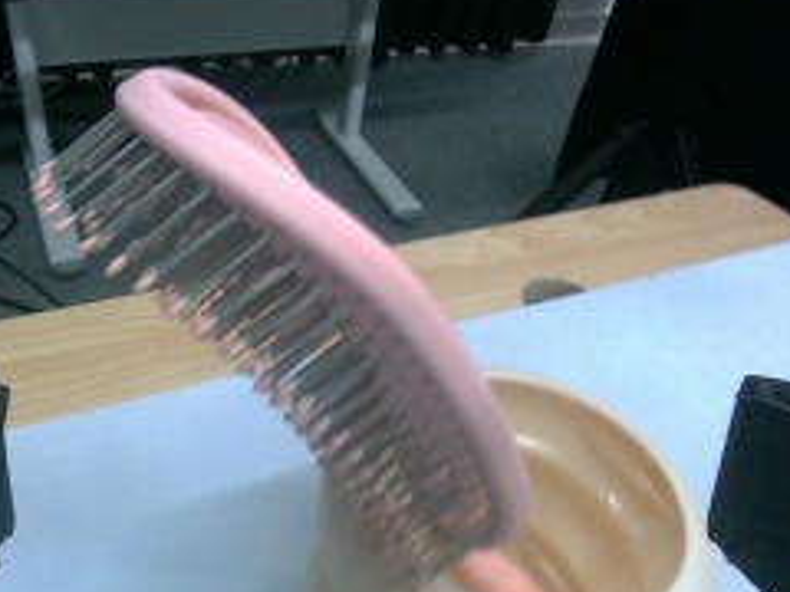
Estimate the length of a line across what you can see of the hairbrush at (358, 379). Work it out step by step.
True size ≈ 9.5 cm
Edge pixels: (105, 119), (511, 537)
Size in the image = √((511 − 105)² + (537 − 119)²) = 583 px
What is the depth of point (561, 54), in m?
2.336
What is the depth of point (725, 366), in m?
0.373
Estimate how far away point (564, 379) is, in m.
0.357
